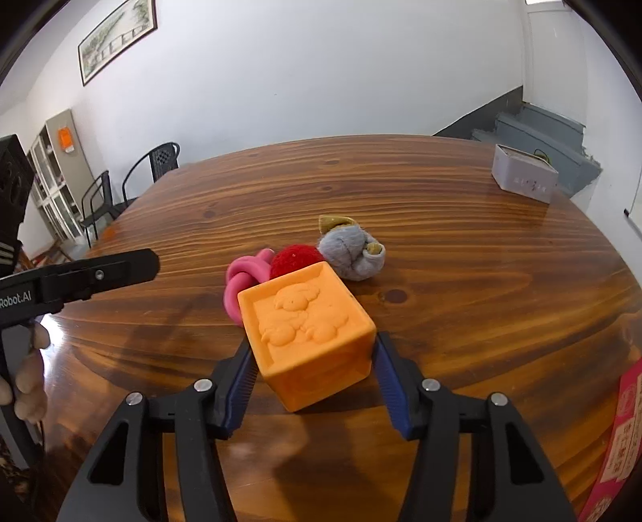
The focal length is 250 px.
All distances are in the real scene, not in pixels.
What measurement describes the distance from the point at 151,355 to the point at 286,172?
0.343 m

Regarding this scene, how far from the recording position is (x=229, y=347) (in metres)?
0.166

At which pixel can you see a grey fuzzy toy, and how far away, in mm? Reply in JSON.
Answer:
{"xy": [349, 251], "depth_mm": 173}

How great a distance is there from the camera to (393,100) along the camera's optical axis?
129.0 cm

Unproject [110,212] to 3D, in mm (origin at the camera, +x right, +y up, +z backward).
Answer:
(-2072, 625, -1789)

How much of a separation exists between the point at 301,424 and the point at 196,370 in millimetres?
86

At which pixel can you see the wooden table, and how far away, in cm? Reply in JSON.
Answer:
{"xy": [441, 249], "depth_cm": 21.0}

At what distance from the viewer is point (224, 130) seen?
153.7cm

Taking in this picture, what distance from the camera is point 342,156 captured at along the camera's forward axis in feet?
1.398

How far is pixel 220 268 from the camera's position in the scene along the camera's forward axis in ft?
0.765

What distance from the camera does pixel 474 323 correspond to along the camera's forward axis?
5.92 inches

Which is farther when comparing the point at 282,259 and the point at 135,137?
the point at 135,137

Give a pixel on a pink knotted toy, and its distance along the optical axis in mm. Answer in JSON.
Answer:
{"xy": [245, 277], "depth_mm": 184}

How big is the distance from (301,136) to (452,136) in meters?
1.114

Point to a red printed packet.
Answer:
(618,442)

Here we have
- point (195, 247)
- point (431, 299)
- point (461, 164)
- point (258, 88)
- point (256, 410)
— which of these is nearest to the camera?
point (256, 410)

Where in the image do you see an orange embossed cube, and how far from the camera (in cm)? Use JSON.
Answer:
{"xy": [309, 321], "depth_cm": 10.9}

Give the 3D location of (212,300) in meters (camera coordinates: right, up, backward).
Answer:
(-0.090, -0.023, -0.202)

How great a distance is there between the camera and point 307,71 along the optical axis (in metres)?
1.208

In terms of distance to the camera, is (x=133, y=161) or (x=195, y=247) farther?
(x=133, y=161)

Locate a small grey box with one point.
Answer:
[524, 179]

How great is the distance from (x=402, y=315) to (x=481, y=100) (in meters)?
1.949

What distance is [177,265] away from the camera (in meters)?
0.250
